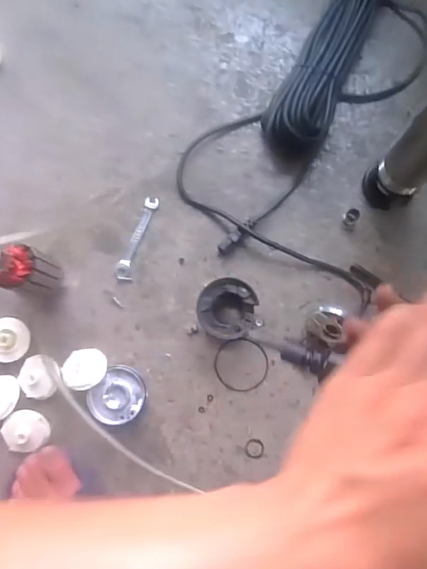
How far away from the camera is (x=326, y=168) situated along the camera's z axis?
628 millimetres

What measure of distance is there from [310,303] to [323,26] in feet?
1.281

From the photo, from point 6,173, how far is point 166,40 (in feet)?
0.995

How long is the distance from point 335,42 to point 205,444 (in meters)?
0.579

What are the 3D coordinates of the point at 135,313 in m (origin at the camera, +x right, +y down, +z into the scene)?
(-0.104, 0.040, 0.603)

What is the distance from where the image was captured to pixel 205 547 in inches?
6.61

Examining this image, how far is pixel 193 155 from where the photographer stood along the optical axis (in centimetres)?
63.2

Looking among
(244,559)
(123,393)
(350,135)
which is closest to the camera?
(244,559)

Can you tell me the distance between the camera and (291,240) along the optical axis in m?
0.616

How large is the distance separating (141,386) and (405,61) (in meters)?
0.620

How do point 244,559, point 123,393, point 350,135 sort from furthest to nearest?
point 350,135
point 123,393
point 244,559

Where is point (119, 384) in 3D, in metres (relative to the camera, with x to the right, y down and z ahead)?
(-0.120, 0.131, 0.576)

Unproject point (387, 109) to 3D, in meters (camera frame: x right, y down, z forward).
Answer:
(0.265, -0.266, 0.643)

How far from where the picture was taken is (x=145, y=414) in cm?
57.9

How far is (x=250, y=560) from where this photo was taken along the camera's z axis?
0.161 metres

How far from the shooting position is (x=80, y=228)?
0.624m

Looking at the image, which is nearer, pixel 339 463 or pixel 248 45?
pixel 339 463

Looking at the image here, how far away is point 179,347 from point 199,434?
0.118 metres

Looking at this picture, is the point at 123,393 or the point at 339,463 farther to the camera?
the point at 123,393

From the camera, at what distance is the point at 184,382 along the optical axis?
58.7 cm

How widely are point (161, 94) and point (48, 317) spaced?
0.355 meters

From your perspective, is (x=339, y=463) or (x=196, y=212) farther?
(x=196, y=212)

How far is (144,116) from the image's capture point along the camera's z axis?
0.648m
